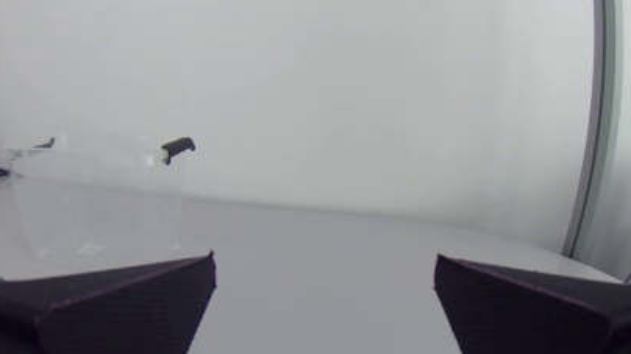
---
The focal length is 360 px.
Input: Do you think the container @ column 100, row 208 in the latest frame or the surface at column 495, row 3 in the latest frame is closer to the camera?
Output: the container @ column 100, row 208 in the latest frame
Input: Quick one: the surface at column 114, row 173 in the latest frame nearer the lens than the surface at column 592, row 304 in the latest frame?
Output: no
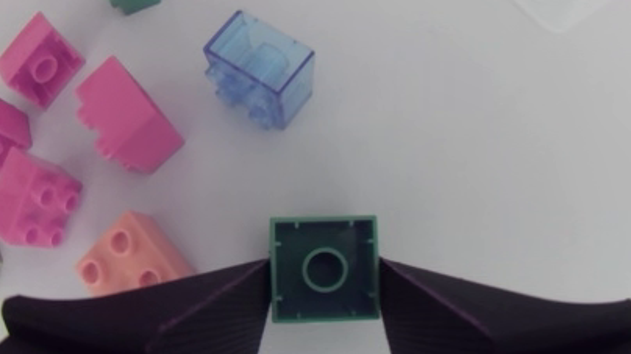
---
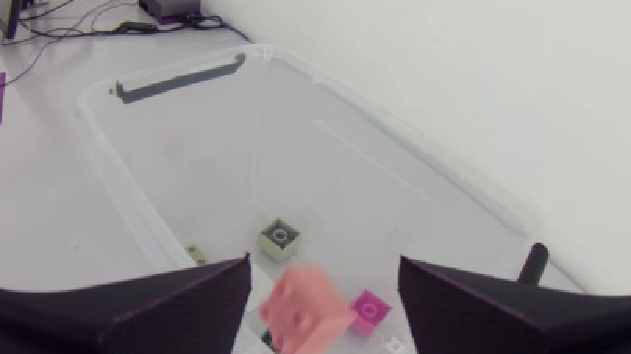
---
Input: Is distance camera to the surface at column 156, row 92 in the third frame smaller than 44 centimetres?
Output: yes
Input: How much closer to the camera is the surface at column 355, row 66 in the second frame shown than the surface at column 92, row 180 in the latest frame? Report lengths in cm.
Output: 23.8 centimetres
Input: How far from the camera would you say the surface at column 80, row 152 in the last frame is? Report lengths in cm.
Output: about 40.6 centimetres
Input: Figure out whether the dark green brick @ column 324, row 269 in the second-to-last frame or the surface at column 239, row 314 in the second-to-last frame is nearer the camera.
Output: the surface at column 239, row 314 in the second-to-last frame
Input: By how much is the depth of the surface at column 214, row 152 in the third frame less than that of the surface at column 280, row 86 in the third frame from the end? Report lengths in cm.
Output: 43.6 centimetres
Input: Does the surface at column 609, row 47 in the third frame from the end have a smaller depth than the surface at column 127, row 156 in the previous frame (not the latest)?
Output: no
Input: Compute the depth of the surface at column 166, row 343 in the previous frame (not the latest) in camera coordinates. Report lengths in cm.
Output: about 5.5 centimetres
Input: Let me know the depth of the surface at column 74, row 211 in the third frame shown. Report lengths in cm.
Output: about 33.5 centimetres
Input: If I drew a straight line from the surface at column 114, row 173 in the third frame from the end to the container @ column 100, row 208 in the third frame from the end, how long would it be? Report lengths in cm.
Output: about 5.9 centimetres
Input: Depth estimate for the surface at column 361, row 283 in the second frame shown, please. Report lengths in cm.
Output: about 12.1 centimetres
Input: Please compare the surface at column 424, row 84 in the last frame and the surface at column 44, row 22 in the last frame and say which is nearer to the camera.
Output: the surface at column 424, row 84 in the last frame
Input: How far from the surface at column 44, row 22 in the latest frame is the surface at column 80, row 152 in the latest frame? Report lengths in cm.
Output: about 75.6 centimetres
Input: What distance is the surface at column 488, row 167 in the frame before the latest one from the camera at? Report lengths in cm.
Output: about 13.2 centimetres
